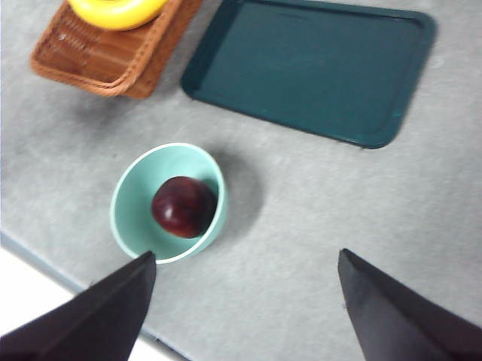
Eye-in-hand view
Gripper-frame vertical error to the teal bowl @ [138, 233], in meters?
Down: 0.094 meters.
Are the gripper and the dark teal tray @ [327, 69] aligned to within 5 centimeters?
No.
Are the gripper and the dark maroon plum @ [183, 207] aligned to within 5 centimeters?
No.
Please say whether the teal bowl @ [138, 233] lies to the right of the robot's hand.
No.
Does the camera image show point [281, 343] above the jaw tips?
No.
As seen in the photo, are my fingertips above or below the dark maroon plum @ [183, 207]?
Below.
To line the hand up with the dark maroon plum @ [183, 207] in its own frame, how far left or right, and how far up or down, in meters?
Left: 0.059 meters / down: 0.064 meters.
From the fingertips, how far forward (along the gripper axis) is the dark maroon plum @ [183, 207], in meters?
0.176 meters.
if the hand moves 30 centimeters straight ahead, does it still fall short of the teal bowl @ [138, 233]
No.
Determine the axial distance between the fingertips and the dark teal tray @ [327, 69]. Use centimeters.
29.2 centimeters.
